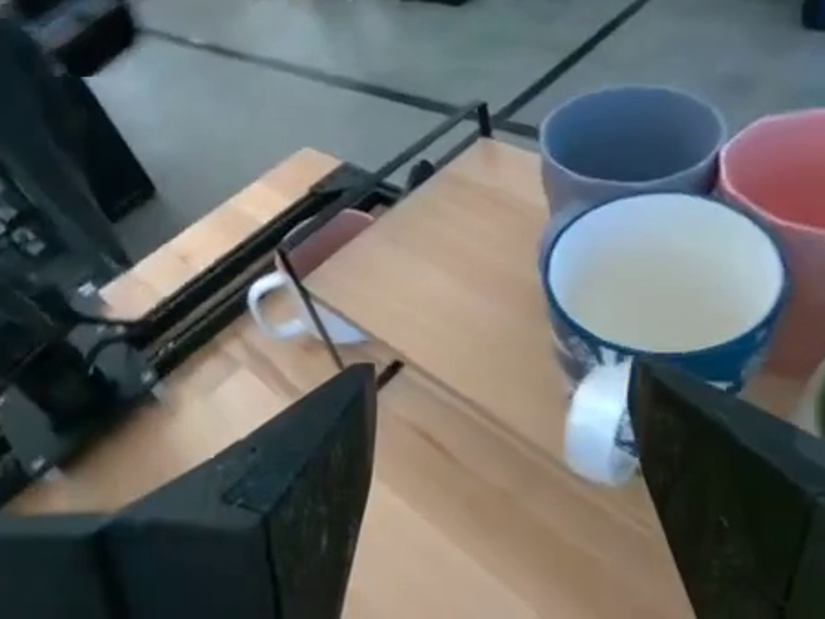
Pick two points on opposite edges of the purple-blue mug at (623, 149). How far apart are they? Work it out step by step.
Actual size ≈ 8.8 cm
Opposite edges: (541, 173), (724, 120)
Size in pixels = √((724 - 541)² + (173 - 120)²) = 191 px
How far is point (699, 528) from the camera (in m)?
0.084
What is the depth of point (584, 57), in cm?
251.5
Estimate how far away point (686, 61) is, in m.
2.346
